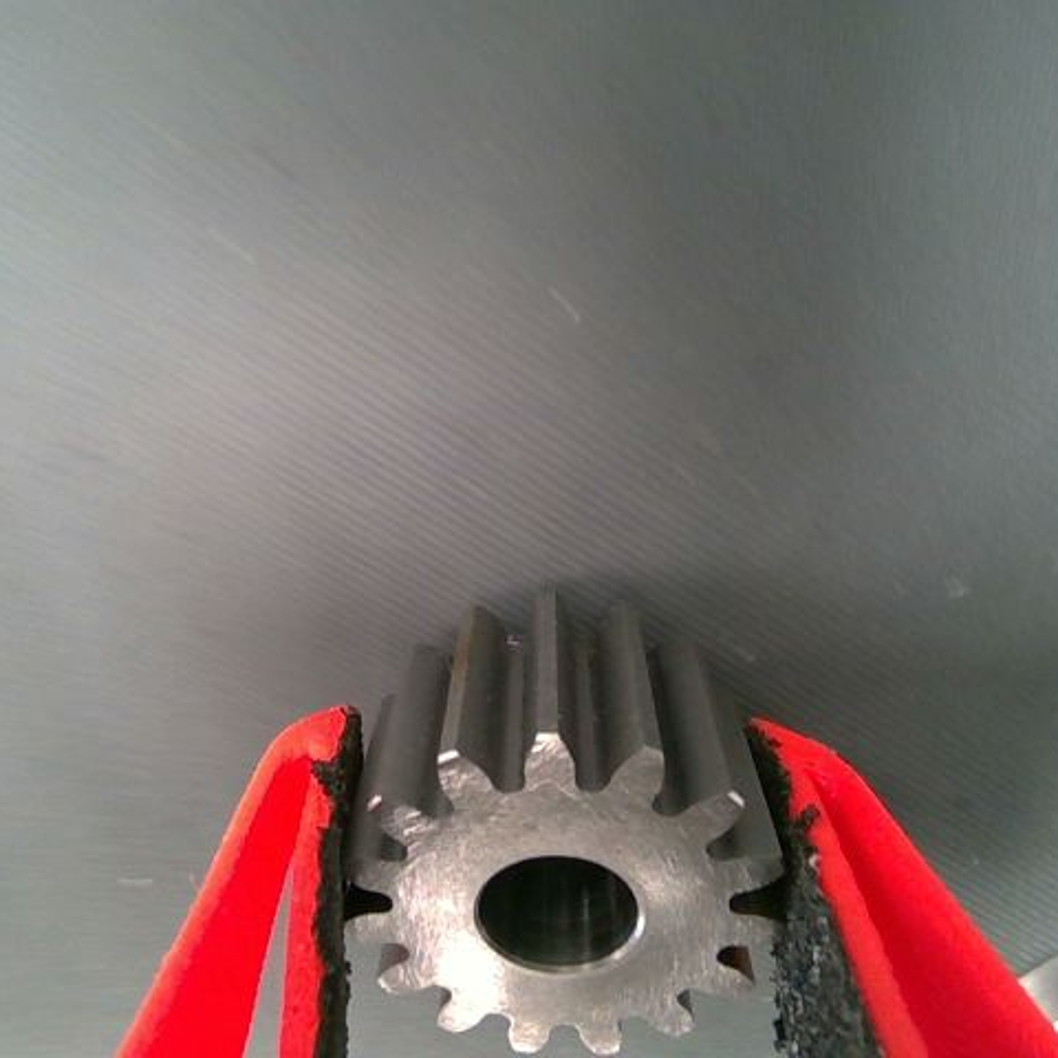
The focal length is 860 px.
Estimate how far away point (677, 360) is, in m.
0.088
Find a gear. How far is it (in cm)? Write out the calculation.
Location: (563, 832)
Opposite edges: (365, 817), (773, 828)
Apparent span = sqrt((773 - 365)**2 + (828 - 817)**2) = 408 px
Real span ~ 3.7 cm
Depth = focal length * real span / apparent span = 860 * 3.7 / 408 = 7.8 cm
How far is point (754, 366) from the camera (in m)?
0.087
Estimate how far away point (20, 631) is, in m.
0.109
